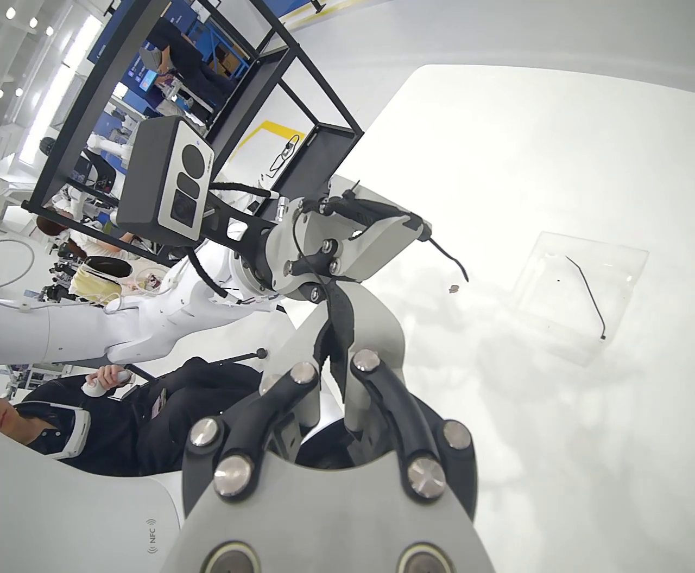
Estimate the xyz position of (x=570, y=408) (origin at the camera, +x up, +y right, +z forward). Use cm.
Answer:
(-11.4, 22.8, 23.9)

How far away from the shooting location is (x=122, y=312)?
1.342 feet

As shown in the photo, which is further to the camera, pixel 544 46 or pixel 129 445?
pixel 544 46

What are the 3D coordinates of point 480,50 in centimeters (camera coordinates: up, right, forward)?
(135.1, 83.2, 135.0)

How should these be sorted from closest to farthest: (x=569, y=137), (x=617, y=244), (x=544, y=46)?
(x=617, y=244) < (x=569, y=137) < (x=544, y=46)

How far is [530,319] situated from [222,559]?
339 mm

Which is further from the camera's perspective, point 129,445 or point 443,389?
point 129,445

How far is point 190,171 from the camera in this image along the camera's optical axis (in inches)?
5.87

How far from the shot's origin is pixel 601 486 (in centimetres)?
20.6

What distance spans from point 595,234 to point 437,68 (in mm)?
490

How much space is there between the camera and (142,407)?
92.6 centimetres

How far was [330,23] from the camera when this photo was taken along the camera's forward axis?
114.48 inches

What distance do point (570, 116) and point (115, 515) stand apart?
759mm

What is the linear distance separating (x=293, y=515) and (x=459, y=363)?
313 millimetres

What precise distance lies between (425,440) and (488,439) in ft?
0.933

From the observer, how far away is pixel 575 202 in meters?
0.293

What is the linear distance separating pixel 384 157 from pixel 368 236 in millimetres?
482

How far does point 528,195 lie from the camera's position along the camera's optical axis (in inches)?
12.99

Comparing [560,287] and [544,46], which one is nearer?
[560,287]

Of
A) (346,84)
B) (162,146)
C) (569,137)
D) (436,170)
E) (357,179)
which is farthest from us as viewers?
(346,84)

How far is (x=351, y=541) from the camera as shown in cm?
4.9

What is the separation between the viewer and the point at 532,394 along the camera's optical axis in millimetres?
262

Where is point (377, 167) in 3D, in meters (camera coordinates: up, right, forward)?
(0.251, 0.089, 0.539)
